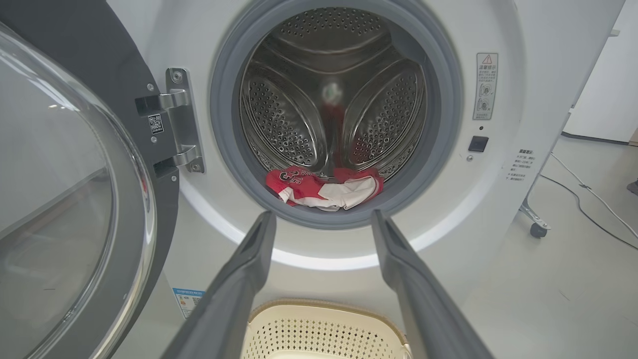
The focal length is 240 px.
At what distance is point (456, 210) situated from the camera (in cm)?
34.1

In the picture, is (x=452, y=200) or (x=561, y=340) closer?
(x=452, y=200)

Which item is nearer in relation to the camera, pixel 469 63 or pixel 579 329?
pixel 469 63

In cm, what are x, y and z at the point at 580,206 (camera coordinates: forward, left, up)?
(124.6, -139.1, -8.6)

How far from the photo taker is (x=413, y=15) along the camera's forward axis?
0.22 metres

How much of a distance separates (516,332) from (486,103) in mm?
702

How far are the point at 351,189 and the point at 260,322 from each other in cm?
28.1

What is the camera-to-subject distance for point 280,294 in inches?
16.56

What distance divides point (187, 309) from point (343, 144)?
503 millimetres

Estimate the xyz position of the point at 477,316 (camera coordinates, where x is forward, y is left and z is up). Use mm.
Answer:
(658, -434, -349)

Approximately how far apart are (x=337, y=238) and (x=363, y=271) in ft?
0.24

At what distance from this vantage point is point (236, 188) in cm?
34.0

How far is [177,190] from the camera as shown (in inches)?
10.08

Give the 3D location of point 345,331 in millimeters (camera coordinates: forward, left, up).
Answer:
(429, -44, -250)

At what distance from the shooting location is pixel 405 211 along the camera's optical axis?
1.168 ft

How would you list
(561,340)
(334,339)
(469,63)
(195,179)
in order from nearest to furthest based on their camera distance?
(469,63) < (195,179) < (334,339) < (561,340)

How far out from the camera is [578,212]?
1213 mm

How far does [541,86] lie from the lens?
0.821ft

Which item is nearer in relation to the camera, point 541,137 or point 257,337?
point 541,137

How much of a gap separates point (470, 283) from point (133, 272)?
1.553 ft

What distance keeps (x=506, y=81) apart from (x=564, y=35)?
65mm

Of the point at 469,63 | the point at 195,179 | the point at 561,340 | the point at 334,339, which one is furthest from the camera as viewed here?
the point at 561,340

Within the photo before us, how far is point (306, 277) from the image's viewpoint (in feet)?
1.32
